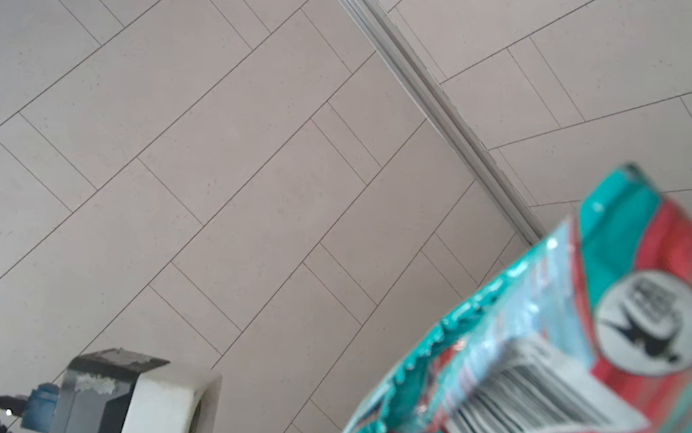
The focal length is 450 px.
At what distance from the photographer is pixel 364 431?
0.082 metres

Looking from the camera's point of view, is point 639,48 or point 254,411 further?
point 254,411

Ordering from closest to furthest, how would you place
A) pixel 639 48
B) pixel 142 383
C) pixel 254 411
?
1. pixel 142 383
2. pixel 639 48
3. pixel 254 411

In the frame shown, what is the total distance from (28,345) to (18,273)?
0.256 feet

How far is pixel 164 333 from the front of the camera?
584 millimetres

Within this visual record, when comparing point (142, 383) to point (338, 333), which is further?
point (338, 333)

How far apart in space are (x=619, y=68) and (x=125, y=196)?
1.979 ft

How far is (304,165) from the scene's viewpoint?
0.663 m

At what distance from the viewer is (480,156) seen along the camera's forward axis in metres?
0.754

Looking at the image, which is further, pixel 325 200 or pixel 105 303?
pixel 325 200

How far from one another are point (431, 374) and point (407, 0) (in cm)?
63.8

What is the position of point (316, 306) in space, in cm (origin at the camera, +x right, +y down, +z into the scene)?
(-4.5, 12.4, 66.2)

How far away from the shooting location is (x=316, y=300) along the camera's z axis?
2.173ft

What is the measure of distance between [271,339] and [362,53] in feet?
1.387

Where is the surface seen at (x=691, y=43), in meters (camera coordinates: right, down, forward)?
(0.334, -0.156, 0.434)

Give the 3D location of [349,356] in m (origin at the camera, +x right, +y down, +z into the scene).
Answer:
(0.005, 0.195, 0.678)

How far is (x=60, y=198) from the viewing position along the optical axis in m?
0.545

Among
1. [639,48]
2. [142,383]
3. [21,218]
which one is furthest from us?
[21,218]

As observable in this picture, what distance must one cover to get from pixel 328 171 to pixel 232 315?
0.235m

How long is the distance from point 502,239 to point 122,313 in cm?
60.0

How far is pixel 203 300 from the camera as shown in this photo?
1.980 feet

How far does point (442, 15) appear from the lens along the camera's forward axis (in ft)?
1.997

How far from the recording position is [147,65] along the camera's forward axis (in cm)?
58.5
